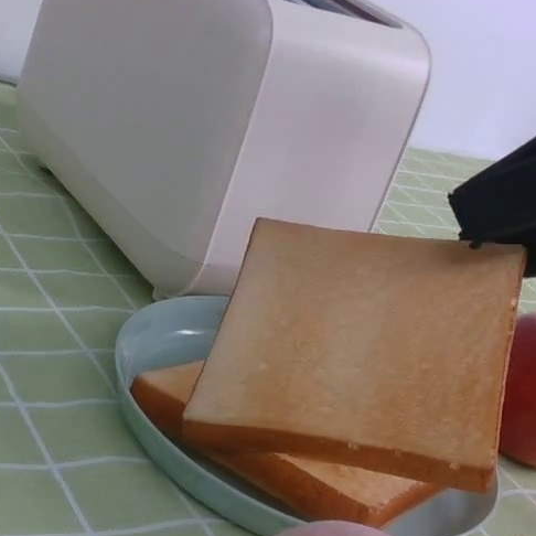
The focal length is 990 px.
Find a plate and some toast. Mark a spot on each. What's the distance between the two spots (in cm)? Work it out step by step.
Plate: pixel (168, 331), depth ≈ 49.6 cm
Toast: pixel (354, 370), depth ≈ 38.5 cm
Difference across the image ≈ 7.4 cm
Depth difference = 49.6 − 38.5 = 11.1 cm
Total distance = √(difference across the image² + depth difference²) = √(7.4² + 11.1²) = 13.3 cm
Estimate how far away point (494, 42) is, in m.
1.016
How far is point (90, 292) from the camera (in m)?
0.537
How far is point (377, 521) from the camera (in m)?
0.381
